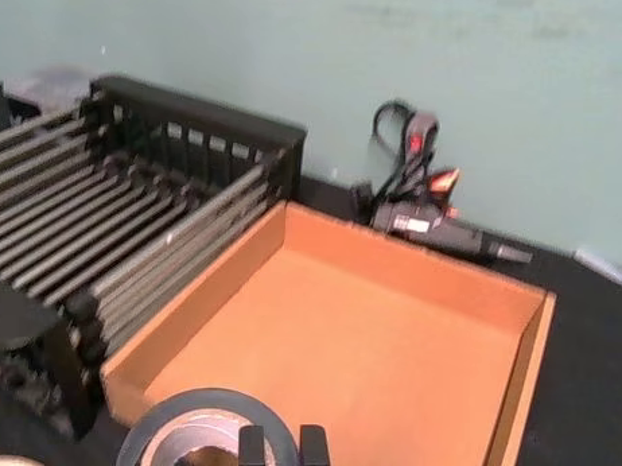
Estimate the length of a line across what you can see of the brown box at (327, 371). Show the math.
True size ≈ 20.2 cm
Endpoints: (160, 313), (520, 439)
Size in the image = sqrt((520 - 160)^2 + (439 - 313)^2) = 381 px
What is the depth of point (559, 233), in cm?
43.0
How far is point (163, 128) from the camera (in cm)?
45.2
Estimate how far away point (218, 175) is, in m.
0.456
